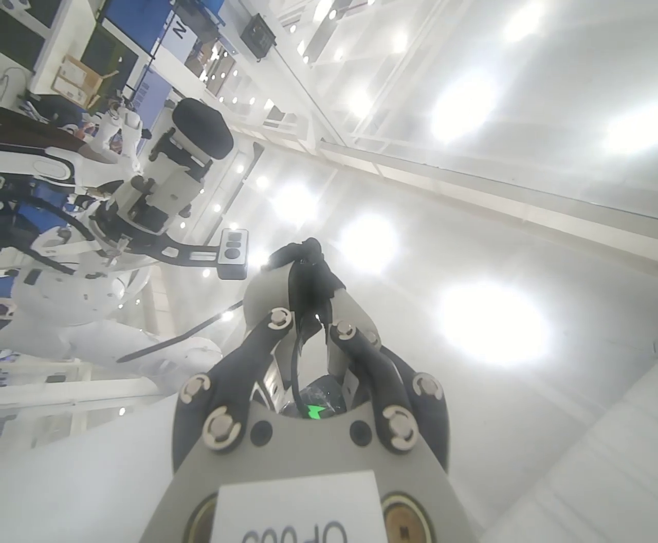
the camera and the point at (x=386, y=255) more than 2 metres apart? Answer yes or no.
yes
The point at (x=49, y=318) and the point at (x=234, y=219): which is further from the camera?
The point at (x=234, y=219) is the farther one.
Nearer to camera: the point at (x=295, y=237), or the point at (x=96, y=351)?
The point at (x=96, y=351), I think.
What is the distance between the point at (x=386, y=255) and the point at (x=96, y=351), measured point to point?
About 2.63 metres.
